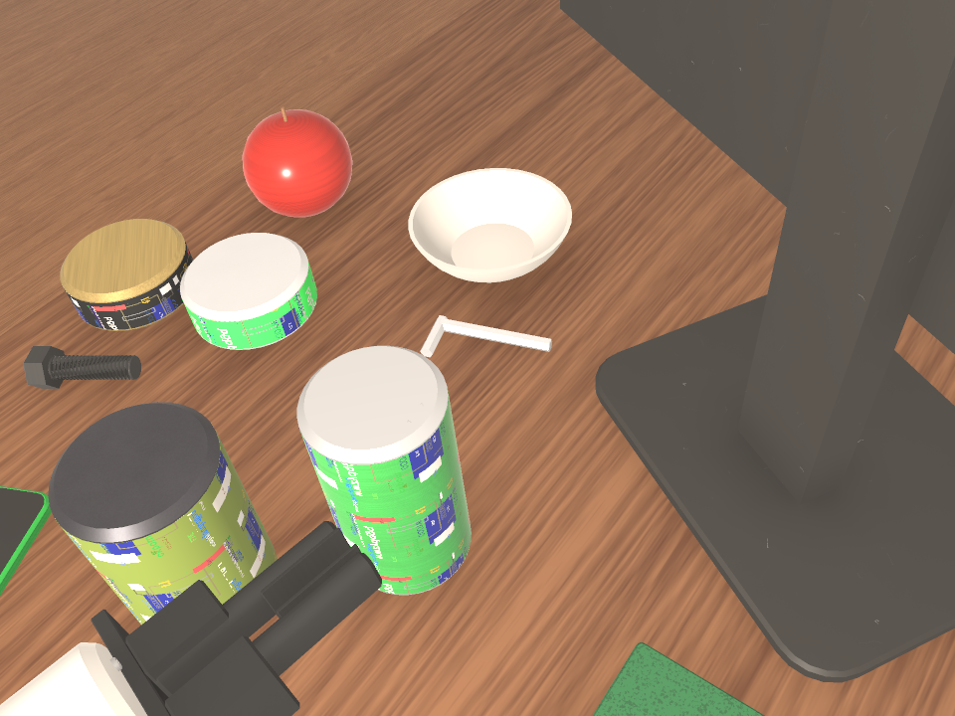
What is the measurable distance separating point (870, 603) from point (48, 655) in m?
0.40

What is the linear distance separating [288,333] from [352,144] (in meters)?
0.22

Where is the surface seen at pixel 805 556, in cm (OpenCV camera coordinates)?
(16.1, 9.8, 43.0)

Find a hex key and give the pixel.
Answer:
(481, 334)

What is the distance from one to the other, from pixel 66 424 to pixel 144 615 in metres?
0.19

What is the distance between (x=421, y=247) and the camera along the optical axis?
1.893 ft

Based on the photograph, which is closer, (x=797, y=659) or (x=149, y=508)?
(x=149, y=508)

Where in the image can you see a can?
(158, 507)

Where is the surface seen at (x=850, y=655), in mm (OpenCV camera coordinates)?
(169, 135, 396)

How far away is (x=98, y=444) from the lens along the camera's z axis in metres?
0.39

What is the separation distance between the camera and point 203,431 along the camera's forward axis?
1.266ft

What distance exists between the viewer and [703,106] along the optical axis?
17.79 inches

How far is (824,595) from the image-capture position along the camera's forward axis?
1.365 ft

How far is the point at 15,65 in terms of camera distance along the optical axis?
2.47m

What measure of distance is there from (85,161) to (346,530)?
6.546 ft

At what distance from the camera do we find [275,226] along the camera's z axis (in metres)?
0.66

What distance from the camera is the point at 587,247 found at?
0.61 metres

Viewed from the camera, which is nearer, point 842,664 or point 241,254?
point 842,664

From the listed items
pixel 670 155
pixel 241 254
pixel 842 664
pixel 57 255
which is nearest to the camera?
pixel 842 664
